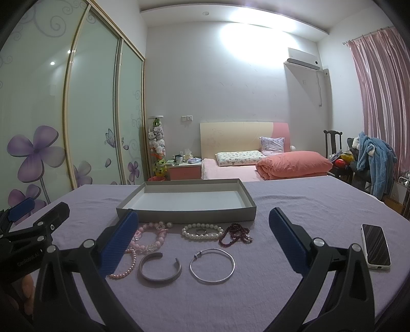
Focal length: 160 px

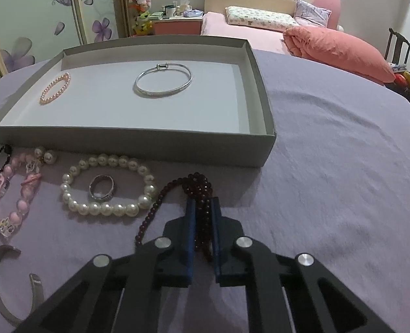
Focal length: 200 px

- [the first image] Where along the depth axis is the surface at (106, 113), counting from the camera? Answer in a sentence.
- Along the camera's viewing axis, the surface at (106, 113) is 1.3 m out.
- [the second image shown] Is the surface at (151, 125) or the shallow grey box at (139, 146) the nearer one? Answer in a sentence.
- Between the surface at (151, 125) and the shallow grey box at (139, 146), the lens is nearest to the shallow grey box at (139, 146).
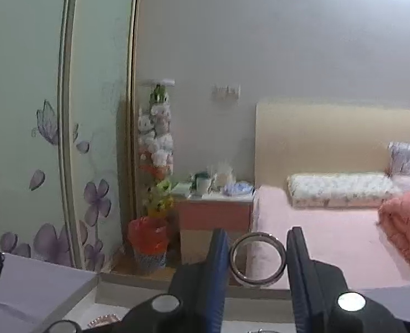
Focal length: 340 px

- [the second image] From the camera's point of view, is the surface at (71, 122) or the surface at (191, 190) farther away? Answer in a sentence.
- Measured from the camera, the farther of the surface at (191, 190) and the surface at (71, 122) is the surface at (71, 122).
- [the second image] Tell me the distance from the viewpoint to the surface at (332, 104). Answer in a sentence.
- The z-distance from the camera to the surface at (332, 104) is 0.2 m.
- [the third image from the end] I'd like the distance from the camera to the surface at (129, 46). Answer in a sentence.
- The surface at (129, 46) has a depth from the camera of 1.5 m.
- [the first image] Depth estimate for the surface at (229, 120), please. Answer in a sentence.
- The camera depth at the surface at (229, 120) is 2.3 m.
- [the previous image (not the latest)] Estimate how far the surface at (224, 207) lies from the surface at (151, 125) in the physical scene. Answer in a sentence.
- The surface at (151, 125) and the surface at (224, 207) are 0.1 m apart.
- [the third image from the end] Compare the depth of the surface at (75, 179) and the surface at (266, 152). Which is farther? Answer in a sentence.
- Looking at the surface at (75, 179) and the surface at (266, 152), the one further back is the surface at (266, 152).
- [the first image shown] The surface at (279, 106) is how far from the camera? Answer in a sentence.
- From the lens, the surface at (279, 106) is about 2.3 m away.
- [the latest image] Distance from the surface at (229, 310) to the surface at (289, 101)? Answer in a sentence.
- The estimated distance from the surface at (229, 310) to the surface at (289, 101) is 2.0 m.
